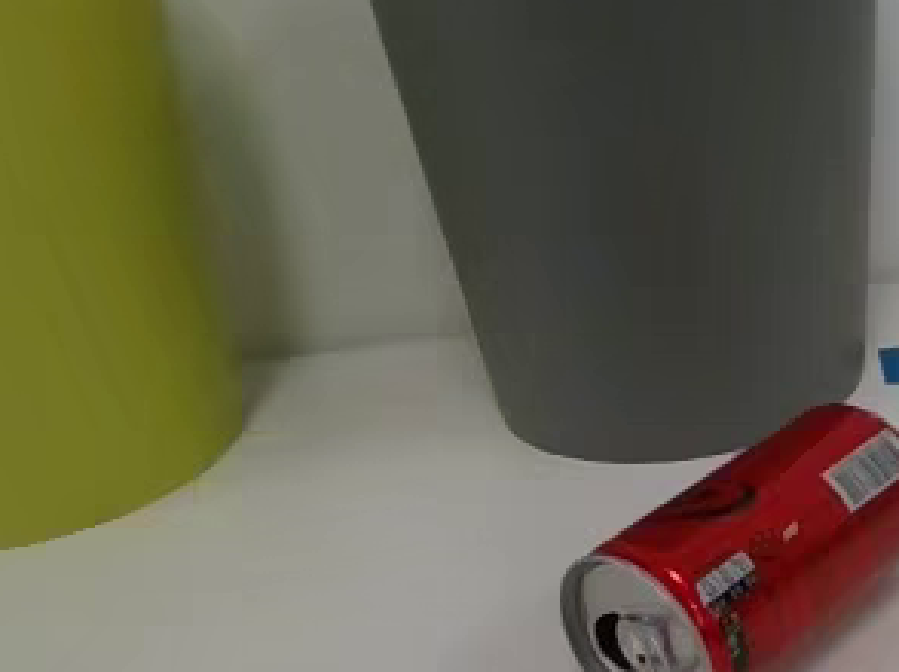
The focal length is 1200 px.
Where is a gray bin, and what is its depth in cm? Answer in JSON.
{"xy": [631, 129], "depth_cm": 38.5}
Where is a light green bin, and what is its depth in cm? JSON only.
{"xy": [19, 221], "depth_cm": 41.9}
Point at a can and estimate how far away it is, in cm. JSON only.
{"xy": [750, 569], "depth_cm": 29.7}
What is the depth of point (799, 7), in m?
0.379
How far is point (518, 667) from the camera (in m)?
0.348
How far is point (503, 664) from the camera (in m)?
0.351
